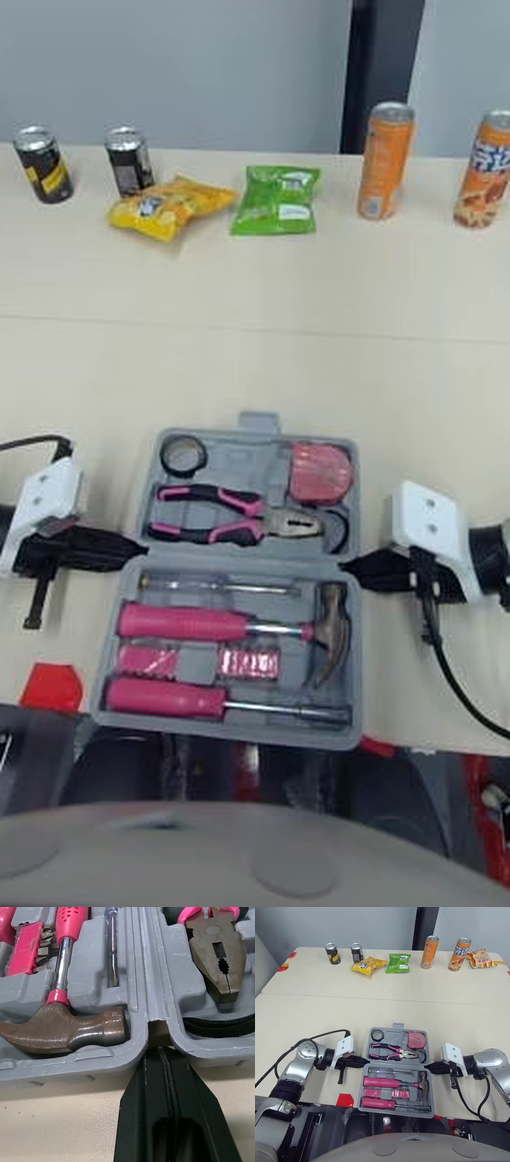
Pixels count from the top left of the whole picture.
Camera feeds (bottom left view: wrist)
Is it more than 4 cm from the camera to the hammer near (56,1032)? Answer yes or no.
Yes.

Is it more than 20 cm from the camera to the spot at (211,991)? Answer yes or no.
No.

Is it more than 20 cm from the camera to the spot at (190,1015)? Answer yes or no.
No.

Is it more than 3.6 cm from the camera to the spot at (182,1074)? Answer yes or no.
Yes.

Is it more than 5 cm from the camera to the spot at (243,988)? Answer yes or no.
Yes.

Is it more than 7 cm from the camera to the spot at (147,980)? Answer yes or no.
Yes.

